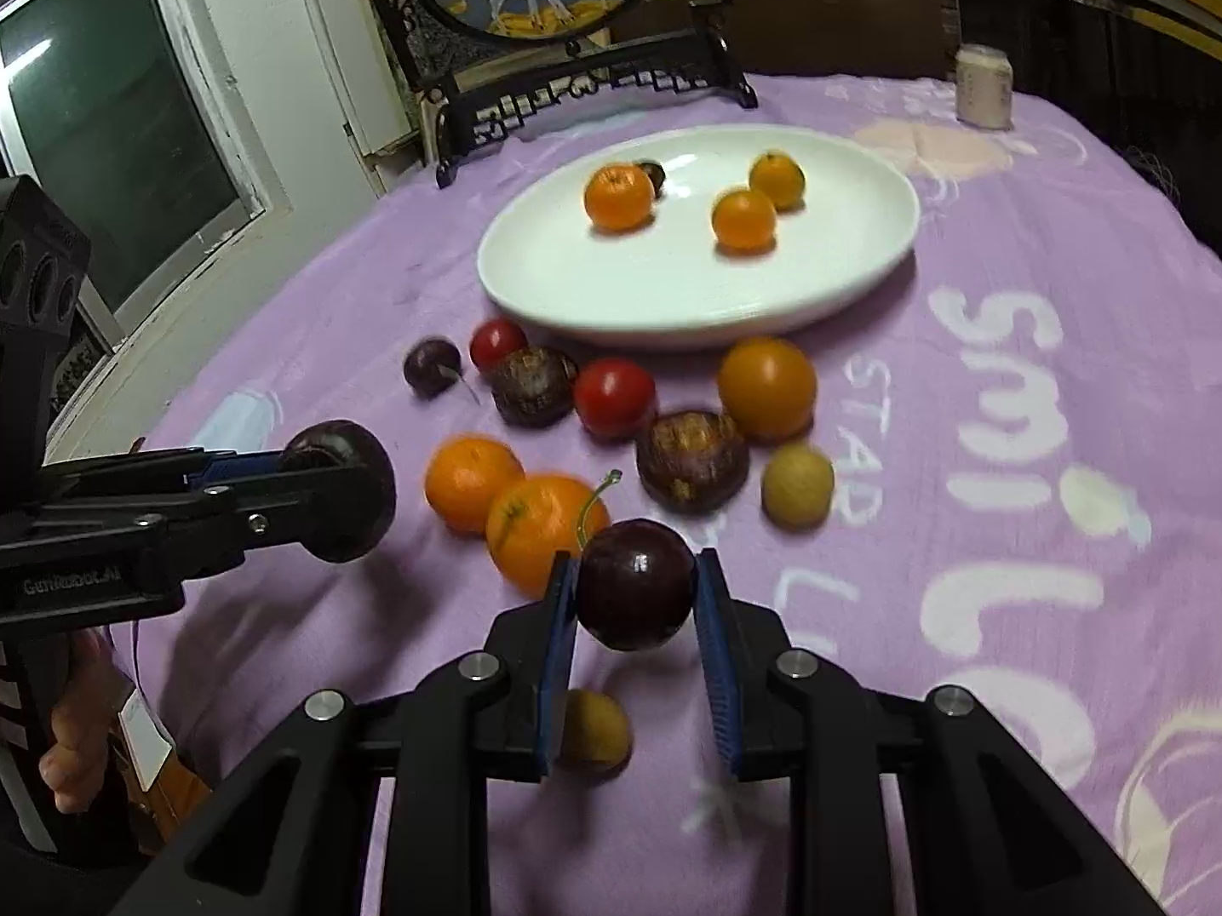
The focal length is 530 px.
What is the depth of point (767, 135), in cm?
33.3
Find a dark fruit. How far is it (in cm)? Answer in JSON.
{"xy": [654, 175], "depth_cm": 32.6}
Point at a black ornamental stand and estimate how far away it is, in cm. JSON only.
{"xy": [560, 31], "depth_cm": 47.8}
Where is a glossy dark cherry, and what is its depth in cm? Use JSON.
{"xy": [637, 582], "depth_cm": 10.5}
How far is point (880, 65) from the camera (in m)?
0.880
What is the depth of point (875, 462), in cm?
17.5
